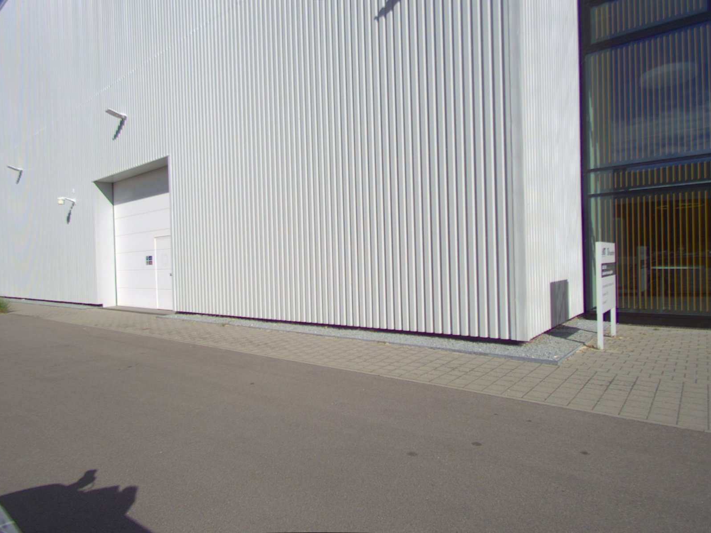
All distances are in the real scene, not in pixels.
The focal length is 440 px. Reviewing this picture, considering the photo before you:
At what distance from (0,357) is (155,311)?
637 centimetres

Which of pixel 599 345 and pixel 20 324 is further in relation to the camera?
pixel 20 324

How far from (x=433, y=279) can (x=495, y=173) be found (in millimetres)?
1827

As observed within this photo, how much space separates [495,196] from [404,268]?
185cm

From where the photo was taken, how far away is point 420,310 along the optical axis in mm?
7436

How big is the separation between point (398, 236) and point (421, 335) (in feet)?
5.45

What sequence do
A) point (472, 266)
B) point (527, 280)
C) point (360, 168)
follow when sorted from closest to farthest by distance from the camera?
1. point (527, 280)
2. point (472, 266)
3. point (360, 168)

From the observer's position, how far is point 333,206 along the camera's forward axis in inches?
331

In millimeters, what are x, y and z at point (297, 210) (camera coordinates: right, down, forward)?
(-1202, -1112, 9011)

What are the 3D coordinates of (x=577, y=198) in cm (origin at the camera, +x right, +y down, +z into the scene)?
(427, -128, 893)

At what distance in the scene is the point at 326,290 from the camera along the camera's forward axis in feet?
28.2

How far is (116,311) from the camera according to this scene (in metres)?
13.8

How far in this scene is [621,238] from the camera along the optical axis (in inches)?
358

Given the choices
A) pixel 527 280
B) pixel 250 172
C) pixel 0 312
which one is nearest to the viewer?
pixel 527 280

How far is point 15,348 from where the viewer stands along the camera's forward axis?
8.05m

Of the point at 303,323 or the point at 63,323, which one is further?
the point at 63,323

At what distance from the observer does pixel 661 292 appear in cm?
879

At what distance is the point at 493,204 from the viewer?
6639 millimetres

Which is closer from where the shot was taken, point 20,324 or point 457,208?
point 457,208

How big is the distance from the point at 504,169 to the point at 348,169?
2.83 metres

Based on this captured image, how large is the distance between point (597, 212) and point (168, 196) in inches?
454

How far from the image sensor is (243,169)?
999 centimetres

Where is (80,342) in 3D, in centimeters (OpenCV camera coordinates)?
(-543, 147, 837)
